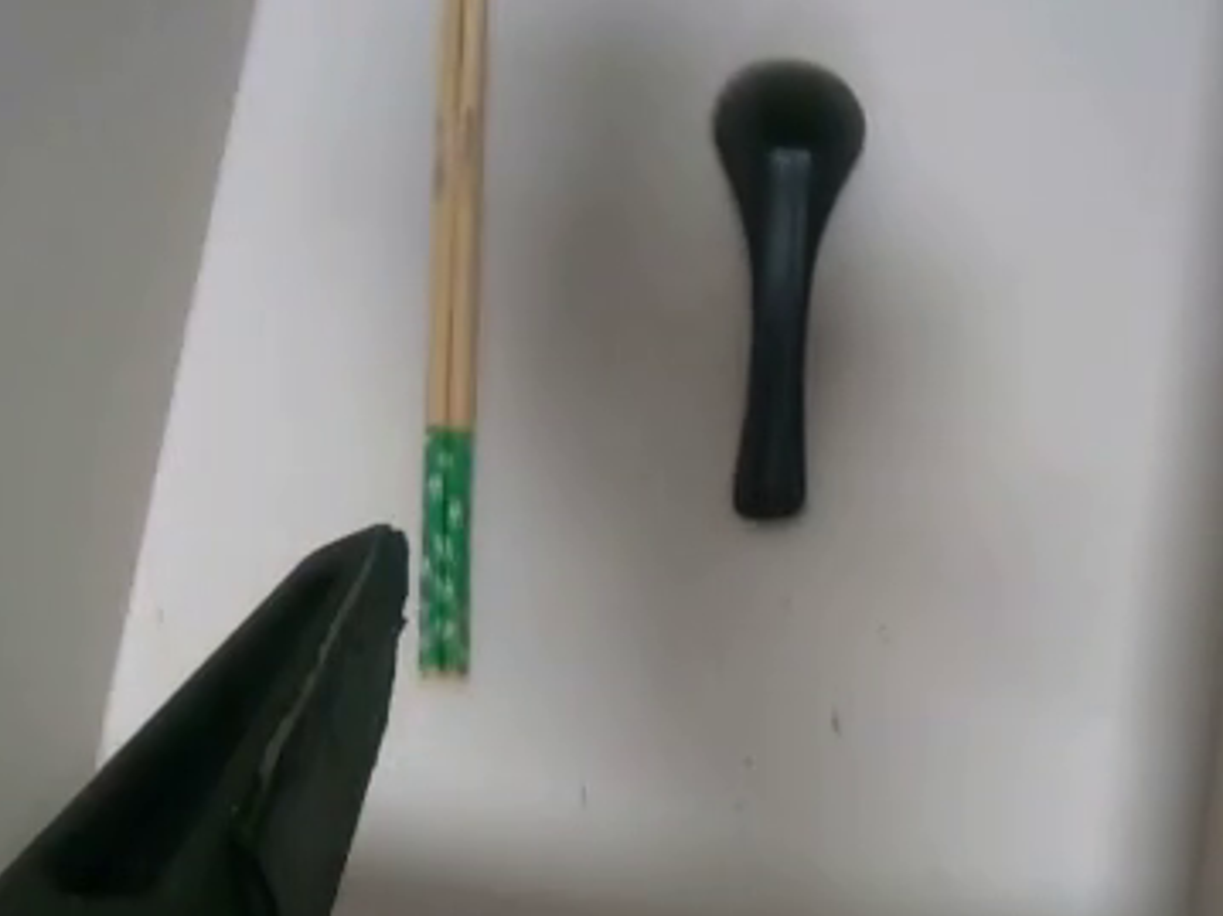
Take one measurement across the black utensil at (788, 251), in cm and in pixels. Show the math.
True span ≈ 13.7 cm
Edge pixels: (788, 62), (788, 515)
Span in the image = 515 - 62 = 453 px
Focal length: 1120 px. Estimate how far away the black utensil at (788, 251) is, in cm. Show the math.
Distance from the camera = focal length * true span / span in the image = 1120 * 13.7 / 453 = 33.9 cm
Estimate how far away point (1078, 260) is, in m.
0.338
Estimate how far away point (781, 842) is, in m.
0.329
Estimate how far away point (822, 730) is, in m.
0.334
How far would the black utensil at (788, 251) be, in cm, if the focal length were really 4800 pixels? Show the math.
Distance from the camera = focal length * true span / span in the image = 4800 * 13.7 / 453 = 145.2 cm
